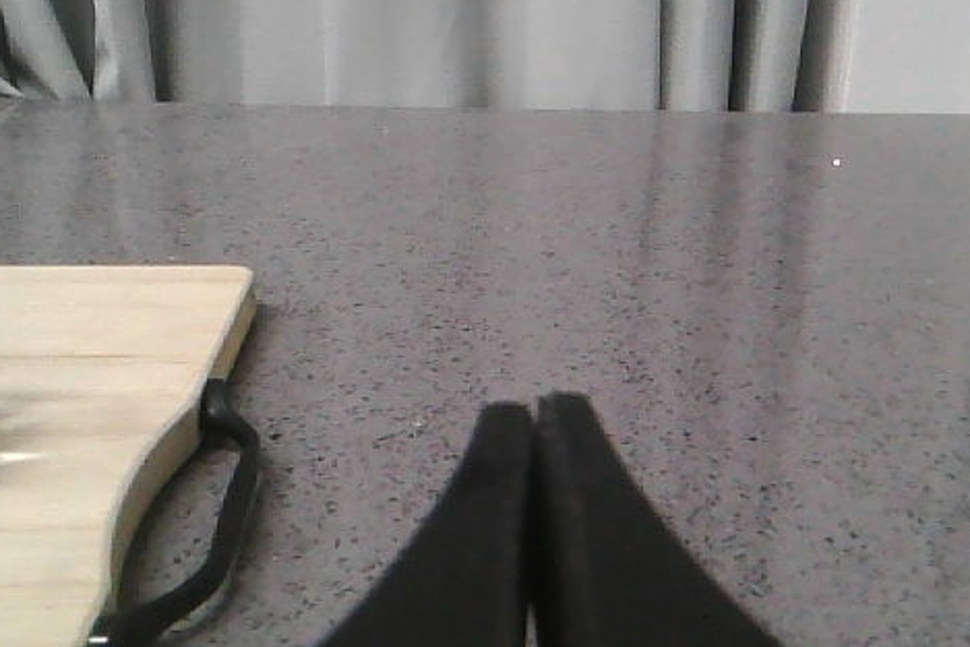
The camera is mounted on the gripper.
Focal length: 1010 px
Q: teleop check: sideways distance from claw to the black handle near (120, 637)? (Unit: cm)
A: 8.7 centimetres left
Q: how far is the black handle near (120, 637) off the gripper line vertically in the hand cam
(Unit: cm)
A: 8.7 centimetres down
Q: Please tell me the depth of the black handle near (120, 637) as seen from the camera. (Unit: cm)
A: About 20.9 centimetres
